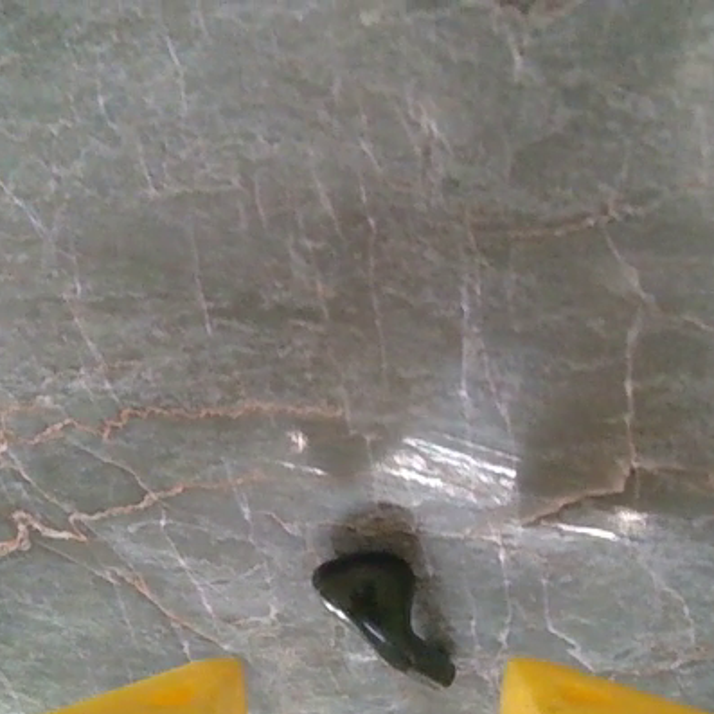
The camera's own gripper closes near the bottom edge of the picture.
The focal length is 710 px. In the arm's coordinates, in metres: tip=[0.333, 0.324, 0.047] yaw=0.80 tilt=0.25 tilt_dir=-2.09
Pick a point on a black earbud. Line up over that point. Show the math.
Black earbud: at (382, 614)
Going straight down, the gripper lands at: (407, 577)
Offset right in the picture ≈ -0.003 m
Offset up in the picture ≈ -0.006 m
Picture right, in the arm's axes = (cos(yaw), sin(yaw)) = (cos(0.80), sin(0.80)) = (0.697, 0.717)
Picture up, in the arm's axes = (-sin(yaw), cos(yaw)) = (-0.717, 0.697)
Move = offset right · picture right + offset up · picture up = -0.003 · (0.697, 0.717) + (-0.006) · (-0.717, 0.697) = (0.002, -0.006) m
Goal = tip + move = (0.333, 0.324) + (0.002, -0.006) = (0.335, 0.318) m
Distance to move = √(0.002² + (-0.006)²) = 0.006 m
Lined up already (within 0.02 m)? 0.006 < 0.02, so yes
